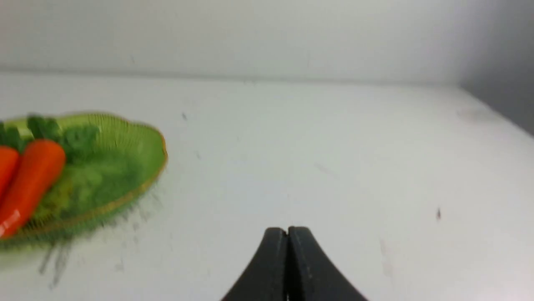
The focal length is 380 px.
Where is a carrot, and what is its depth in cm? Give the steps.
Position in the image: (31, 180)
Opposite edges: (10, 182), (41, 197)
Size in the image = √((41 − 10)² + (197 − 182)²) = 34 px
Real size ≈ 3.5 cm
Distance from the camera = focal length × real size ÷ size in the image = 380 × 3.5 ÷ 34 = 39.1 cm
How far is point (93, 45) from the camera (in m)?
0.730
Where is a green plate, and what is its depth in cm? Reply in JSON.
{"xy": [137, 138], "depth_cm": 46.7}
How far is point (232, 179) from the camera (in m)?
0.438
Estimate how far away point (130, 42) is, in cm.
73.1
